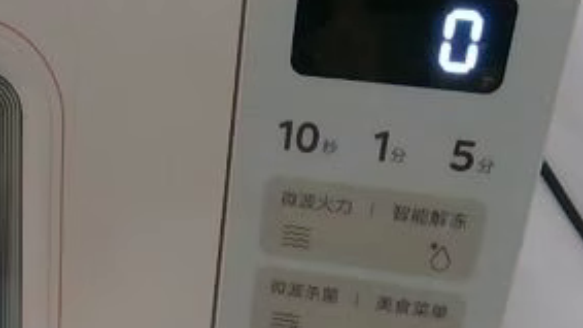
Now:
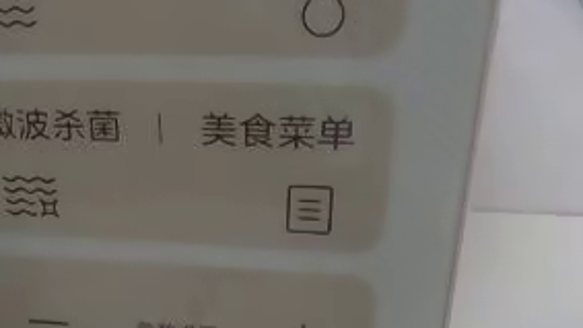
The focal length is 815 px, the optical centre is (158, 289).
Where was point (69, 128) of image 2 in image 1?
[312, 294]
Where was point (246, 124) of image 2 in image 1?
[398, 303]
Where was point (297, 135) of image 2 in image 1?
[421, 310]
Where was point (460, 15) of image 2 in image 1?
[499, 270]
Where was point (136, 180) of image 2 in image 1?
[340, 321]
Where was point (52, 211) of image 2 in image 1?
out of view
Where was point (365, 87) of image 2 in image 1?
[454, 294]
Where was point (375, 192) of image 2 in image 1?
out of view
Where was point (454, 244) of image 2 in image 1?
out of view
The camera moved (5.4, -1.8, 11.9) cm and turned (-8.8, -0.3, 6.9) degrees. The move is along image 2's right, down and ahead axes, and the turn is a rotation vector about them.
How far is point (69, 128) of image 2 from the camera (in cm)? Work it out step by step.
Same point in image 1: (312, 294)
Lens distortion: small
Without the rotation = (312, 294) rotated by (8.8, 0.3, -6.9) degrees = (310, 149)
Disparity in x = 310 - 69 = 241 px
Pixels from centre = 310 - 158 = 152 px
Depth = (focal length * move right - pixels from centre * move ahead) / disparity = (815 * 5.4 - 152 * 11.9) / 241 = (4401 - 1808.8) / 241 = 2592.2 / 241 = 10.8 cm
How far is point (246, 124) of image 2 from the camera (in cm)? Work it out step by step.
Same point in image 1: (398, 303)
Lens distortion: small
Without the rotation = (398, 303) rotated by (8.8, 0.3, -6.9) degrees = (398, 148)
Disparity in x = 398 - 246 = 152 px
Pixels from centre = 398 - 158 = 240 px
Depth = (focal length * move right - pixels from centre * move ahead) / disparity = (815 * 5.4 - 240 * 11.9) / 152 = (4401 - 2856) / 152 = 1545 / 152 = 10.2 cm
